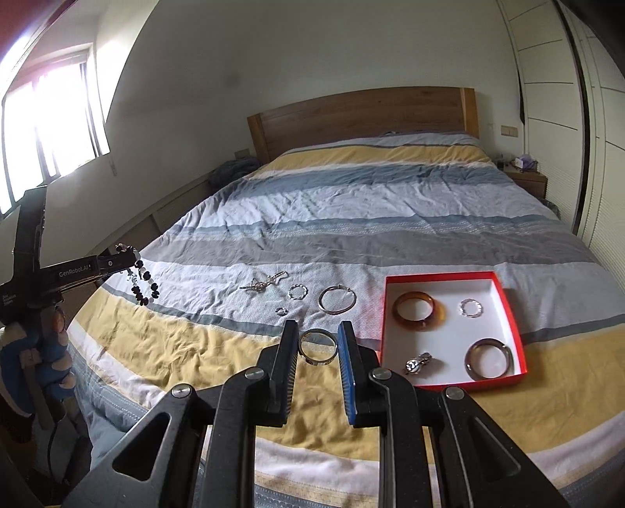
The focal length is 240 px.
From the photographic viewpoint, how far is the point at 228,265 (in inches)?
24.86

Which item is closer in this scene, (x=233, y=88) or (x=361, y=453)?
(x=361, y=453)

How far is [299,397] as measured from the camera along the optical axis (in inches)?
11.47

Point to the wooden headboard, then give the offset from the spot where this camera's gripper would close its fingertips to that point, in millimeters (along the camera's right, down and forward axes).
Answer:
(363, 117), offset (343, -1156, 1419)

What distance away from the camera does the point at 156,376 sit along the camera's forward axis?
34.9 centimetres

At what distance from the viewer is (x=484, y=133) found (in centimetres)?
135.0

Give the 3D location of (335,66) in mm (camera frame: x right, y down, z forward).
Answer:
(135, -1533, 1376)

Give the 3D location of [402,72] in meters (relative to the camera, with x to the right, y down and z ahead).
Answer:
(0.623, -1.438, 1.274)

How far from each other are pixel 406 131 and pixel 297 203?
3.825ft

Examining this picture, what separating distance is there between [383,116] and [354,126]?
23.8 centimetres

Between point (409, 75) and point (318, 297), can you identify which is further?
point (409, 75)

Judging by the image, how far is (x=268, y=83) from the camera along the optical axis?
61.58 inches

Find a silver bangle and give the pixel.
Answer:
(318, 346)

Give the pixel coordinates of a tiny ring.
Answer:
[281,311]

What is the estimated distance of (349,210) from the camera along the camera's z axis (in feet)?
2.582

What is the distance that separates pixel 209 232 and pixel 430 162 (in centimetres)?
119.4

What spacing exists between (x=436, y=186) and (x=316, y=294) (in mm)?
715

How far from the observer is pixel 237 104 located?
5.666 feet

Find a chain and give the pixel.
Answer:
(266,283)

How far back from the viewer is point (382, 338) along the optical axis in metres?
0.313

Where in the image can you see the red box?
(512, 313)

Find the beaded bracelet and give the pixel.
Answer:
[145,287]

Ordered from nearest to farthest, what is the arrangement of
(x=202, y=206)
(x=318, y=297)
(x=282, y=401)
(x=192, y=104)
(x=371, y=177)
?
(x=282, y=401)
(x=318, y=297)
(x=371, y=177)
(x=202, y=206)
(x=192, y=104)
